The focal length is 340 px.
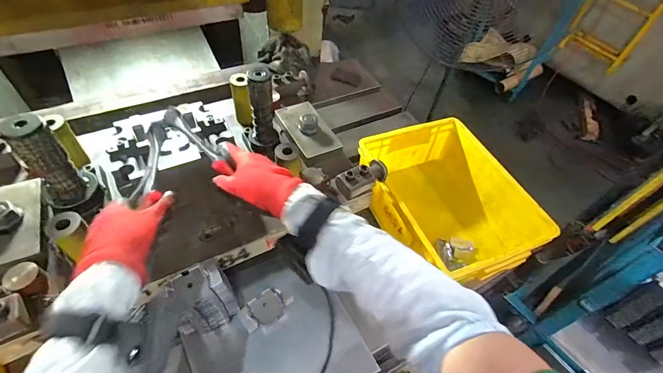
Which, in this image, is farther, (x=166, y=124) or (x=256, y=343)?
(x=256, y=343)

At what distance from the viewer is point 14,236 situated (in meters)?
0.505

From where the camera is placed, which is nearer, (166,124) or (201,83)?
(166,124)

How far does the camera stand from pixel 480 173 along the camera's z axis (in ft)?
2.523

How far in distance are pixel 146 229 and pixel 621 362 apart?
3.941ft

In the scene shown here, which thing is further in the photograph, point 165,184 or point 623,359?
point 623,359

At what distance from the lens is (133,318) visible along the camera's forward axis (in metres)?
0.288

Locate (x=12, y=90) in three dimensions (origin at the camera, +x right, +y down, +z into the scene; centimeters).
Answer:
(-88.7, -26.8, 97.1)

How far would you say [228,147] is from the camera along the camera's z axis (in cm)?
47.2

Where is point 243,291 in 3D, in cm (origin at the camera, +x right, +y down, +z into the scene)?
(-16.0, 19.0, 62.7)

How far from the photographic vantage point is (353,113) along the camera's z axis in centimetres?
102.2

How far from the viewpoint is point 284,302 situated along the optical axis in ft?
2.024

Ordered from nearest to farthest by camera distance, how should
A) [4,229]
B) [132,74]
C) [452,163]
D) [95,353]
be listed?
[95,353], [4,229], [452,163], [132,74]

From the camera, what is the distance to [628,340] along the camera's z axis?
36.82 inches

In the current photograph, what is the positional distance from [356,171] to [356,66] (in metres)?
0.629

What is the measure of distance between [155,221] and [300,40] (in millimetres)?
815

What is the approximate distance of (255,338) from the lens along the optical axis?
0.587 meters

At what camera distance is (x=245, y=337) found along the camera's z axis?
0.588 metres

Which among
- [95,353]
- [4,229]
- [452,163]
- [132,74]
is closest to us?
[95,353]

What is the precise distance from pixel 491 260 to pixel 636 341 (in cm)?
72.8

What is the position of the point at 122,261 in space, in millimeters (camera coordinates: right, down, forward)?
(-195, 70, 323)

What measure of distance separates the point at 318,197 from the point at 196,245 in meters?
0.275

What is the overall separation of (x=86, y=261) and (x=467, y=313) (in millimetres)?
349
